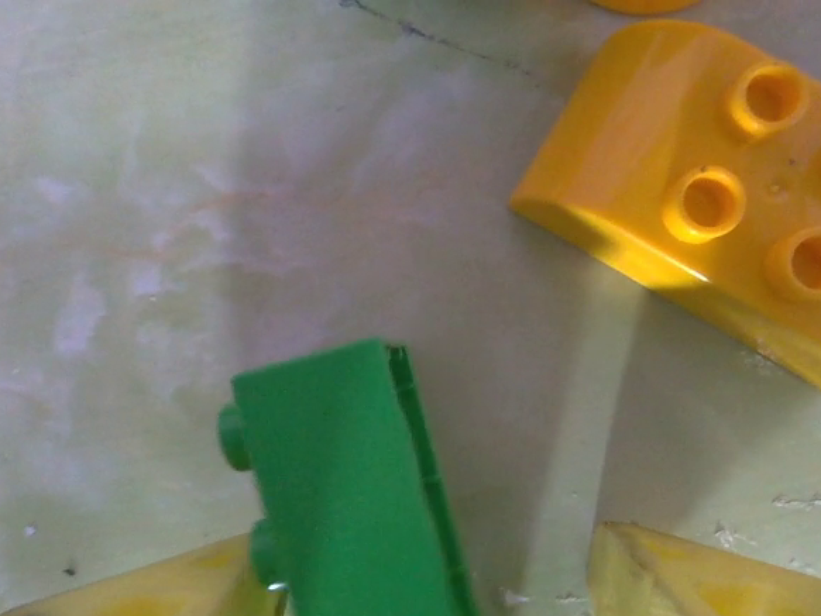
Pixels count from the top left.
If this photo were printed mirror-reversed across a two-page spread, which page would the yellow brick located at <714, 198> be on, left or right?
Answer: left
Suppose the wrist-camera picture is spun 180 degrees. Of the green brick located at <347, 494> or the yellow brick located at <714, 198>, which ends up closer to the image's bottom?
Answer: the yellow brick
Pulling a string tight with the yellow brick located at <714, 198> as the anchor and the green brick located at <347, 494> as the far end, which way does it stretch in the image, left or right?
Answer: left
